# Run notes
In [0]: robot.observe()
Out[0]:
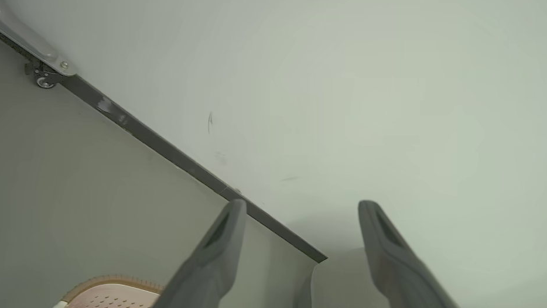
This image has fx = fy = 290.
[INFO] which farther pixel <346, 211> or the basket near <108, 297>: Pixel <346, 211>.
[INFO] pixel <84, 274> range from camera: 52 cm.
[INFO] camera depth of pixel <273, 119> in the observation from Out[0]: 77 cm.
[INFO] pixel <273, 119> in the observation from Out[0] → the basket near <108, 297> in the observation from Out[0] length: 52 cm.
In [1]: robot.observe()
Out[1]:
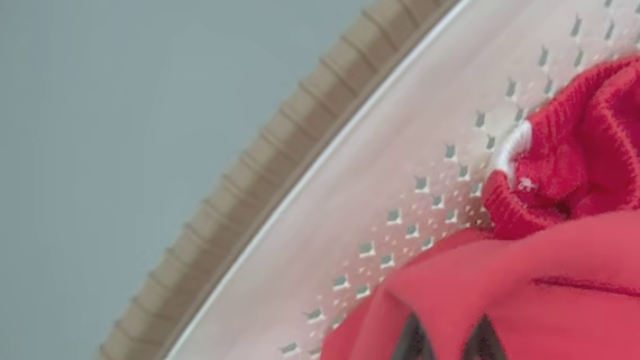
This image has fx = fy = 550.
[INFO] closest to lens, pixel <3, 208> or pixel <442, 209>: Pixel <442, 209>.
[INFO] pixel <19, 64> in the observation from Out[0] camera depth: 70 cm.
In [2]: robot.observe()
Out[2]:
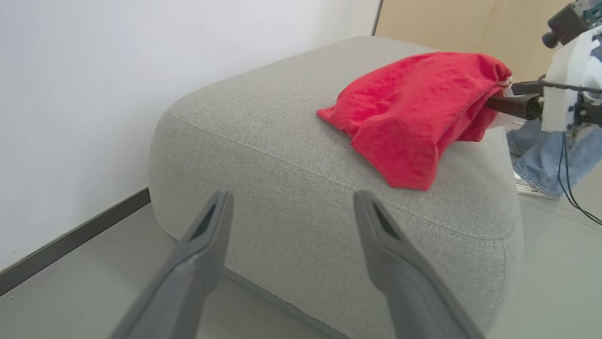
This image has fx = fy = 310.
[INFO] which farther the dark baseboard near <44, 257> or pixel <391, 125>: The dark baseboard near <44, 257>.
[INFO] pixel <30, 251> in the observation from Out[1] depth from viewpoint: 42 cm.
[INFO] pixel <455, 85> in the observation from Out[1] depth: 16 cm.
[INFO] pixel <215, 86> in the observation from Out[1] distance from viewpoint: 39 cm.
